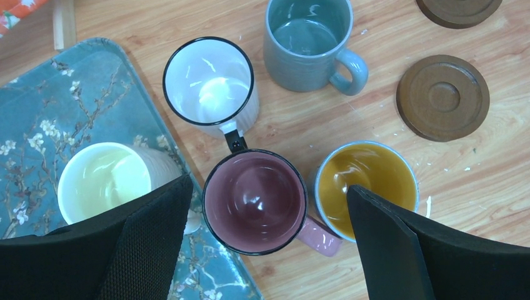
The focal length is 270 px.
Holding the pink cup at (255,201) in place, does the gripper have to shift left to align with it horizontally? True or false?
Answer: true
Is the Euclidean distance from the gripper fingertips to the grey-blue cup at (307,37) greater than 0.2 meters? True or false?
Answer: true
Going sideways, which direction moves the gripper toward the white dark-rimmed cup at (209,81): right or left?
Answer: left
In the picture, would the cream cup at (106,181) be moved right or left to get to the pink cup at (255,201)?
Answer: right
